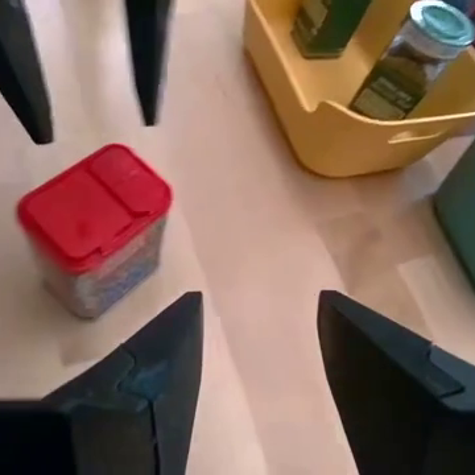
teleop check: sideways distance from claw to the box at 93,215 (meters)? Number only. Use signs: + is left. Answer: +0.068
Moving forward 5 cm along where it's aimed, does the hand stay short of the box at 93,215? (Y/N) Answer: Y
